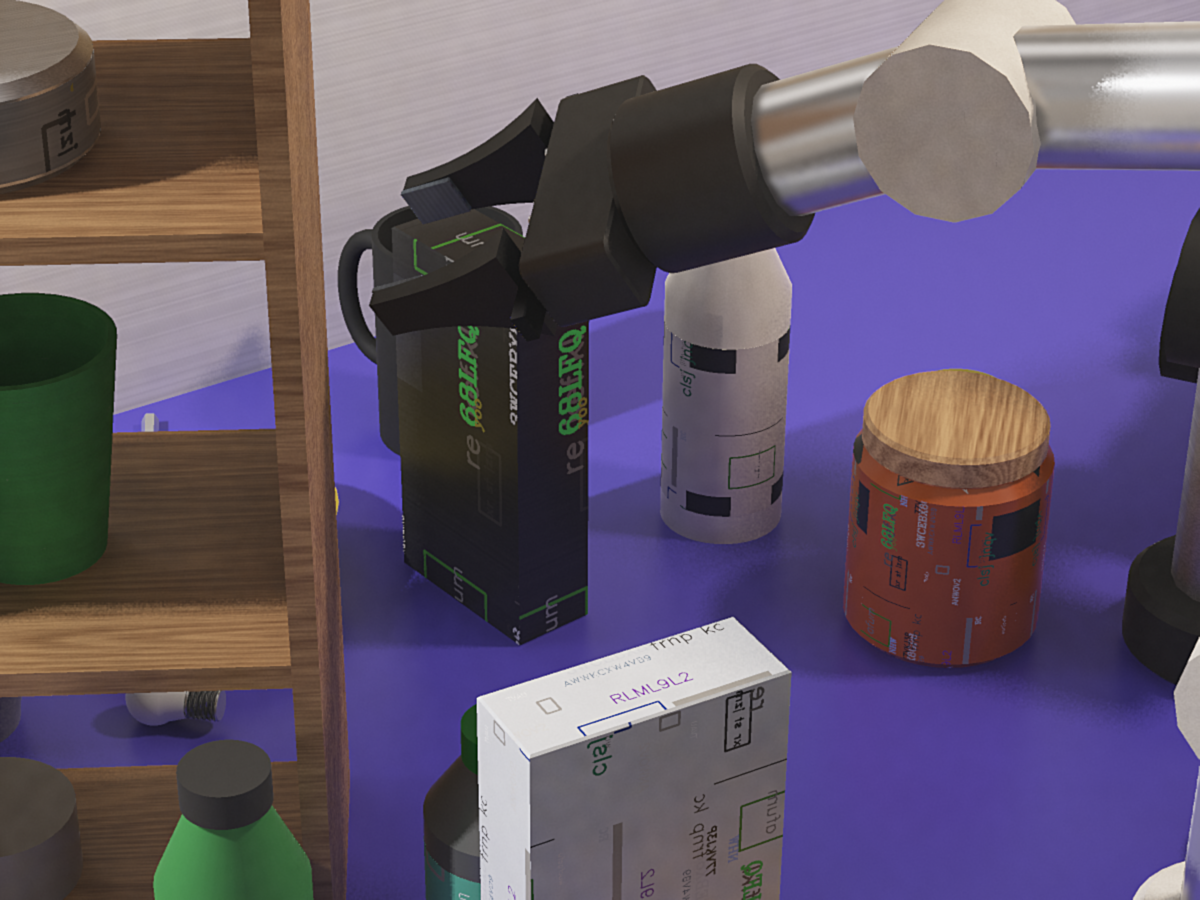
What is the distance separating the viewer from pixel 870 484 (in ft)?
3.64

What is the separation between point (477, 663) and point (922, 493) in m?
0.21

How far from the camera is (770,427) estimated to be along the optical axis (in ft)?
3.94

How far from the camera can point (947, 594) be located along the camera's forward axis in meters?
1.11

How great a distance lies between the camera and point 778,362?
1186 millimetres

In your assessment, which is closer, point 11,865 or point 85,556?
point 85,556

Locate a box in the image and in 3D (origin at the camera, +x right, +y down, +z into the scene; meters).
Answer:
[493,451], at (-0.045, 0.001, 1.114)

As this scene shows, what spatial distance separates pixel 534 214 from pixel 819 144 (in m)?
0.11

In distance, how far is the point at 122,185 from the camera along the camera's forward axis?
0.80 m

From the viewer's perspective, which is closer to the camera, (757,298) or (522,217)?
(757,298)

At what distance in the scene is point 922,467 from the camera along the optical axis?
108.9 centimetres

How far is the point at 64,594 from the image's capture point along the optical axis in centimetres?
88.8

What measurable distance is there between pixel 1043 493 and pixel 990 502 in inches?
1.20

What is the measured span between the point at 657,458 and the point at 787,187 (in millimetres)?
422

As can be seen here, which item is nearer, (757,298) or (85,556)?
(85,556)

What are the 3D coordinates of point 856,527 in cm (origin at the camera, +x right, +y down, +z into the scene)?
(11.0, 3.3, 113.1)

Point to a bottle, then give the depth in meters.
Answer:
(725, 398), 1.183 meters

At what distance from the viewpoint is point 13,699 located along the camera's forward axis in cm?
108.6

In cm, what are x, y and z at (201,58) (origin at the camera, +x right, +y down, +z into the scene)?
(-13.4, -13.2, 89.0)
